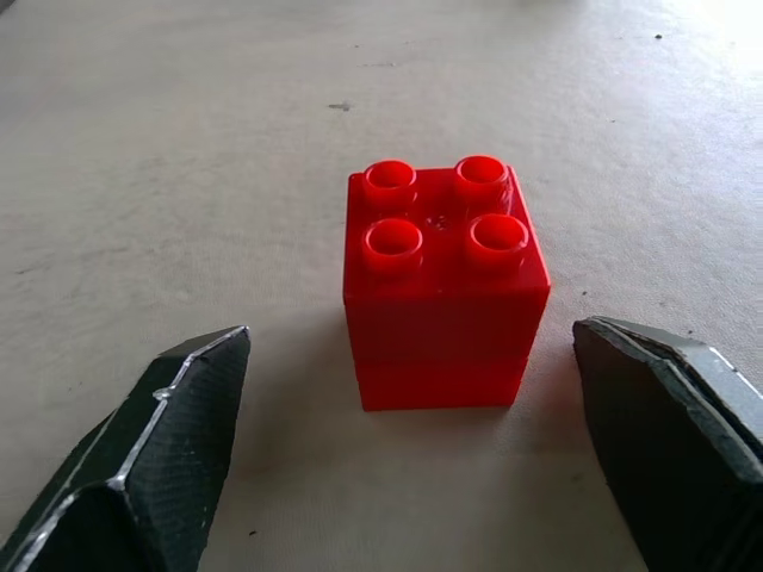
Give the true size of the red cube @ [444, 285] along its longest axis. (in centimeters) I'd say 5 centimetres.
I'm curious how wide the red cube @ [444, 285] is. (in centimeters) It measures about 3 centimetres.
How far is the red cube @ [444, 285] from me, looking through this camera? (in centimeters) It's roughly 8 centimetres from the lens.
